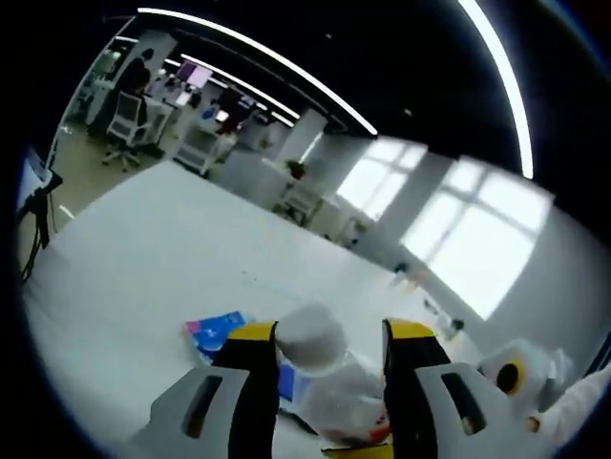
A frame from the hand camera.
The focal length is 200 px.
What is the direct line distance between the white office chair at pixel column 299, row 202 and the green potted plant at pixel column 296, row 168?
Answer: 0.646 meters.
